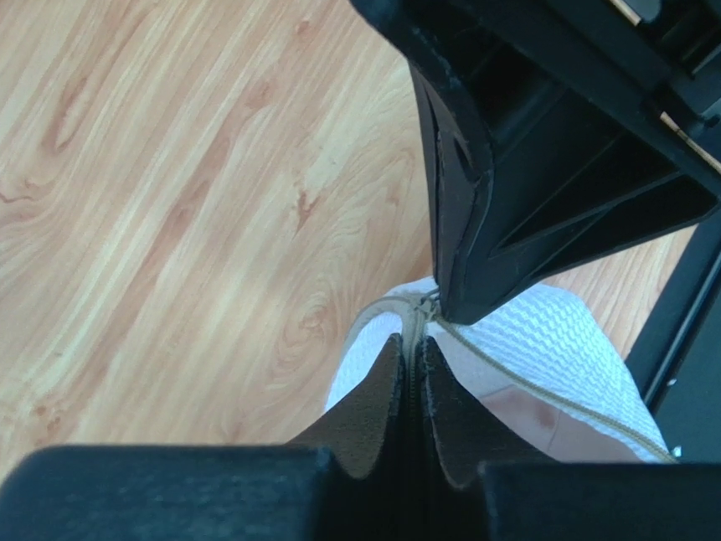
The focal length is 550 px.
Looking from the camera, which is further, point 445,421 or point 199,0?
point 199,0

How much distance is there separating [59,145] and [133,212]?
0.212 feet

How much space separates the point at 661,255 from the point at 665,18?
256 mm

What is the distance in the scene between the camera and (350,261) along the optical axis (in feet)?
1.043

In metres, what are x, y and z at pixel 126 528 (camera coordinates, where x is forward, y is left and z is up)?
(0.032, 0.013, -0.015)

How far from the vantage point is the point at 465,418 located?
0.290ft

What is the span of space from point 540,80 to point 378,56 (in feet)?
0.867

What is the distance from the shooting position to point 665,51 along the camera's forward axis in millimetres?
76

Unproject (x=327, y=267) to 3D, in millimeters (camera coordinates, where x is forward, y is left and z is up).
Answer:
(319, 18, 2)

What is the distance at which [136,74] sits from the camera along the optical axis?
1.143ft

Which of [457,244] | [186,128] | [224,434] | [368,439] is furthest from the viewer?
[186,128]

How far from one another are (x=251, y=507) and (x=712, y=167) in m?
0.108

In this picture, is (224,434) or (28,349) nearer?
(224,434)

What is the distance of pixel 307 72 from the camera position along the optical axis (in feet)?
1.092

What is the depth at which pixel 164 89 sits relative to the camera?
1.131 feet

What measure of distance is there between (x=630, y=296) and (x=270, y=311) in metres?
0.207

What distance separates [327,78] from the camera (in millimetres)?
331

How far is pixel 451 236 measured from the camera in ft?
0.420

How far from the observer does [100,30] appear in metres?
0.355

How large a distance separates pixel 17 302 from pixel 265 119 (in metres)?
0.185

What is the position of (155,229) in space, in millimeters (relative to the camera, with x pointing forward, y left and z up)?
(337, 121, 24)

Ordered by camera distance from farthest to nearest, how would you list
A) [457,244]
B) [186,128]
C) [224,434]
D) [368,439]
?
[186,128] → [224,434] → [457,244] → [368,439]

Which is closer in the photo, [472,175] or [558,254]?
[472,175]
